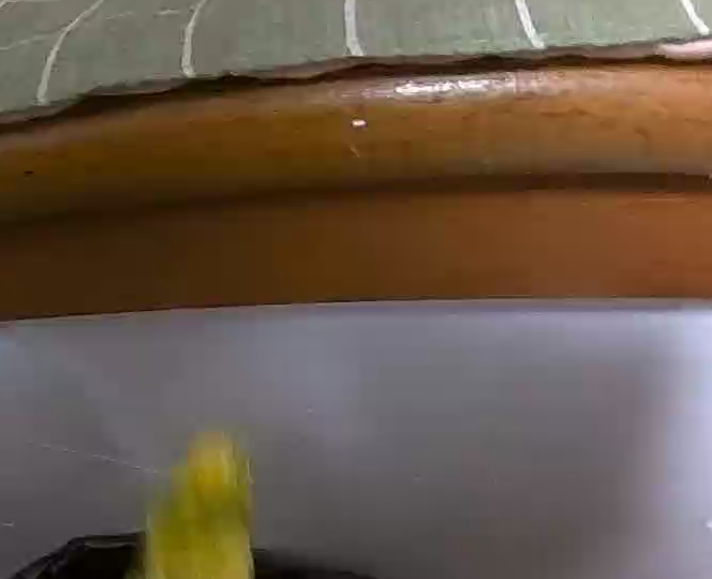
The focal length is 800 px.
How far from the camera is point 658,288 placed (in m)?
0.179

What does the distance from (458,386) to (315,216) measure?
3.82 inches

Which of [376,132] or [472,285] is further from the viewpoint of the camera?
[472,285]

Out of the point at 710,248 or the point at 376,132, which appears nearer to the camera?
the point at 376,132

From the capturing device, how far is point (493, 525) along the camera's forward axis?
30.4 cm

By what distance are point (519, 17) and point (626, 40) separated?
1.9cm

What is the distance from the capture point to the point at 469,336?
230 mm

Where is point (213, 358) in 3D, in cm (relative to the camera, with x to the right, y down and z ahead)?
(-4.3, 2.1, 24.1)

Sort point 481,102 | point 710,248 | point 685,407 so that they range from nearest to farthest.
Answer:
point 481,102 → point 710,248 → point 685,407

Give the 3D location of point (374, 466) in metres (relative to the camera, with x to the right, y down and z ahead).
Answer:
(0.007, 0.062, 0.279)

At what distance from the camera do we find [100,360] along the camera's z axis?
24.2 centimetres

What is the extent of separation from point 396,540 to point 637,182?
0.676 ft

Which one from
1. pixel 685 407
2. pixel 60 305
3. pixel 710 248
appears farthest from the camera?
pixel 685 407

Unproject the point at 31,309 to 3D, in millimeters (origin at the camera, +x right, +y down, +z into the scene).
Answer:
(-85, 4, 199)

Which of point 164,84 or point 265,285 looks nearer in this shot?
point 164,84

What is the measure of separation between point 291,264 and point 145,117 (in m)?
0.051

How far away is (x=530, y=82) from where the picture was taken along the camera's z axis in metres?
0.136

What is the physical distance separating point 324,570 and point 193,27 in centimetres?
24.6

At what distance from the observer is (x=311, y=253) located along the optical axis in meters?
0.179

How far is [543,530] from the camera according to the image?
1.002ft

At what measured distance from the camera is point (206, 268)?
18.4 cm

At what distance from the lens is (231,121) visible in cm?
14.3

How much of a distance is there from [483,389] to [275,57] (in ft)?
0.459
